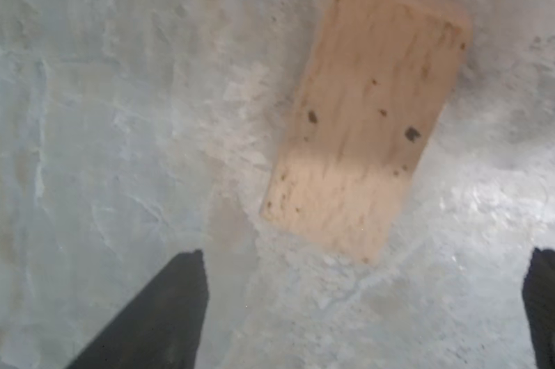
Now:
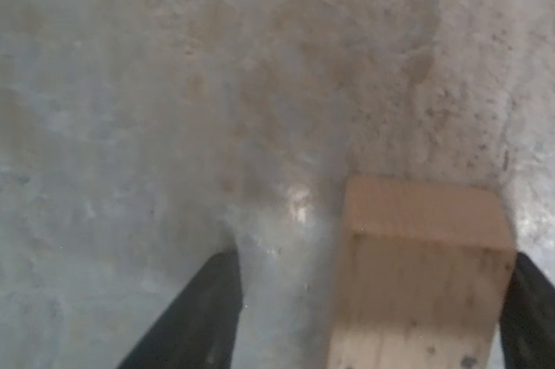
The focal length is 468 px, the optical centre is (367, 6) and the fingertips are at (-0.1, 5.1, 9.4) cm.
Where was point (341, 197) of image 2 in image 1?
out of view
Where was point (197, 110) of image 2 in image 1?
out of view
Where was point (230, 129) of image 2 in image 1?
out of view
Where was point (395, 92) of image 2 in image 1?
out of view
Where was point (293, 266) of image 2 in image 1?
[217, 37]
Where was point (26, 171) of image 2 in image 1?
out of view
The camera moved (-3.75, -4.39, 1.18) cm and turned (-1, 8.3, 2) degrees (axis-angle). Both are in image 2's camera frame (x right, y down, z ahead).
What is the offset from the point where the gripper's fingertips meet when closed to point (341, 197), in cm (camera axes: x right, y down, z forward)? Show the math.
In image 1: out of view, so can't triangulate
Estimated depth ≈ 9.2 cm
Right of the camera ≈ -0.5 cm
Down from the camera ≈ 3.5 cm
From the fingertips = (right, down, depth) − fingertips = (-0.5, 3.5, 9.2) − (-0.1, 5.1, 9.4) = (-0.4, -1.6, -0.2) cm
Between the fingers? maybe
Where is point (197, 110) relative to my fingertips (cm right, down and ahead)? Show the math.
In image 1: out of view, so can't triangulate
Estimated depth ≈ 8.7 cm
Right of the camera = (x − centre x) × depth / focal length = (197 − 367) × 8.7 / 468 = -3.2 cm
Down from the camera = (y − centre y) × depth / focal length = (110 − 6) × 8.7 / 468 = 1.9 cm
From the fingertips = (right, down, depth) − fingertips = (-3.2, 1.9, 8.7) − (-0.1, 5.1, 9.4) = (-3.1, -3.2, -0.7) cm
Between the fingers? no
